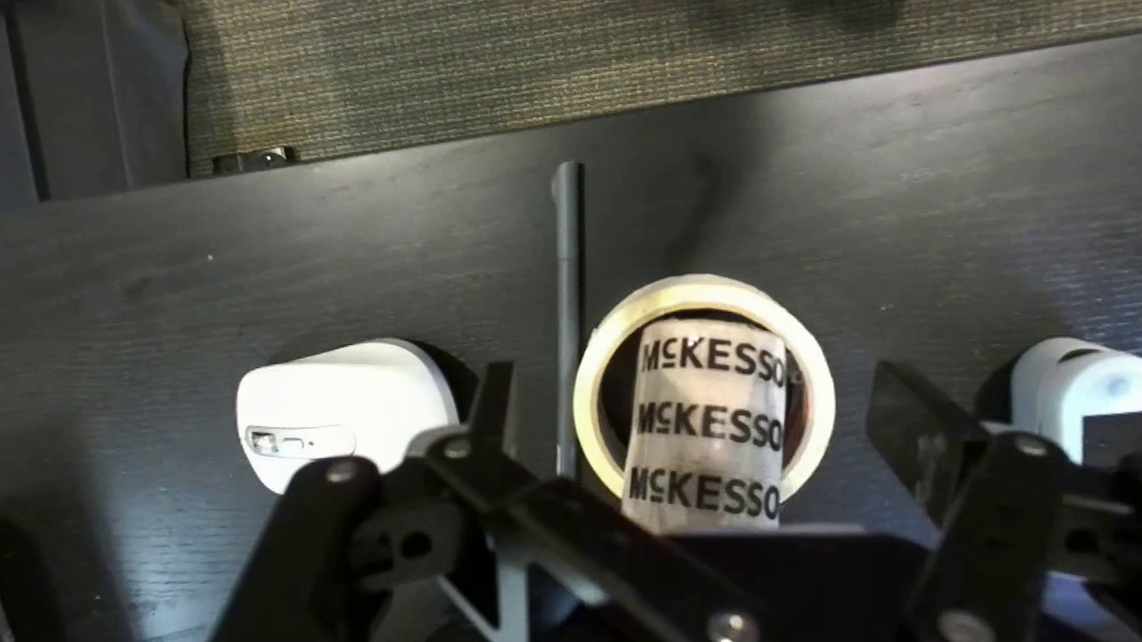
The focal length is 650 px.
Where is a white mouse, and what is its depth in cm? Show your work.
Pixel: (343, 402)
Endpoints: (240, 440), (449, 388)
Size in the image = sqrt((449 - 240)^2 + (440 - 388)^2) = 215 px
Actual size: about 8.7 cm
Distance = focal length * actual size / size in the image = 650 * 8.7 / 215 = 26.3 cm
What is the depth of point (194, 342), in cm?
29.7
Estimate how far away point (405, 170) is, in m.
0.273
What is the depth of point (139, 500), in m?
0.315
